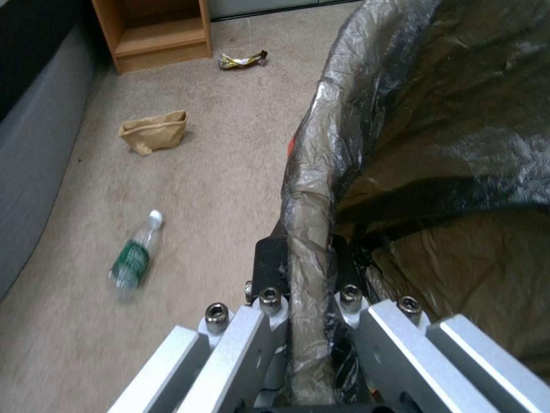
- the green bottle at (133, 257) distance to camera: 57.1 cm
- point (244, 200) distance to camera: 71.2 cm
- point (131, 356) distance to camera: 51.5 cm
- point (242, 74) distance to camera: 104.2 cm
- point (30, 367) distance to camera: 51.3 cm
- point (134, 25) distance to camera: 115.1 cm
